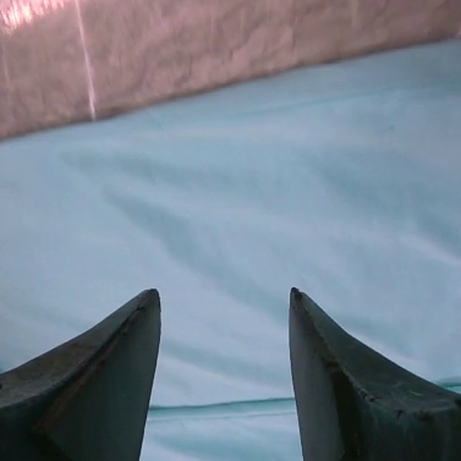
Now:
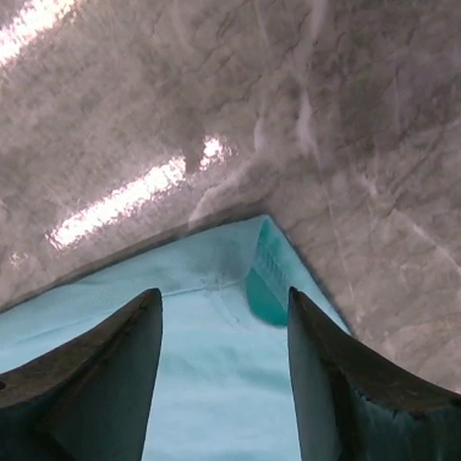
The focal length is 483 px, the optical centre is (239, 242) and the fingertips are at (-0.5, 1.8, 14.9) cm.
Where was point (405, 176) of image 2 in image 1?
out of view
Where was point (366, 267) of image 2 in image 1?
out of view
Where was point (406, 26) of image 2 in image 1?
out of view
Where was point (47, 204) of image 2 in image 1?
out of view
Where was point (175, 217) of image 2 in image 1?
[451, 17]
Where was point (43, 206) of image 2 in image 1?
out of view
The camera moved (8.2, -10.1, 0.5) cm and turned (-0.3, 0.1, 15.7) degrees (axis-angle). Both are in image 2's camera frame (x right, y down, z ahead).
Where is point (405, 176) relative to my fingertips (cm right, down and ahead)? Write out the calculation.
Match in image 1: out of view, so can't triangulate
Depth by eye ~ 17.2 cm
Right of the camera = (x - centre x) * depth / focal length = (405 - 239) * 17.2 / 483 = 5.9 cm
Down from the camera = (y - centre y) * depth / focal length = (176 - 242) * 17.2 / 483 = -2.4 cm
From the fingertips = (right, down, depth) - fingertips = (5.9, -2.4, 17.2) - (-0.5, 1.8, 14.9) = (6.4, -4.2, 2.3) cm
If I closed now, would that point be between the fingertips? no
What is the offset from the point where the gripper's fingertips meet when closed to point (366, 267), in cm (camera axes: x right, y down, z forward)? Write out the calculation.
Match in image 1: out of view, so can't triangulate
Depth by eye ~ 19.7 cm
Right of the camera = (x - centre x) * depth / focal length = (366 - 239) * 19.7 / 483 = 5.2 cm
Down from the camera = (y - centre y) * depth / focal length = (267 - 242) * 19.7 / 483 = 1.0 cm
From the fingertips = (right, down, depth) - fingertips = (5.2, 1.0, 19.7) - (-0.5, 1.8, 14.9) = (5.7, -0.8, 4.8) cm
If I closed now, would that point be between the fingertips? no
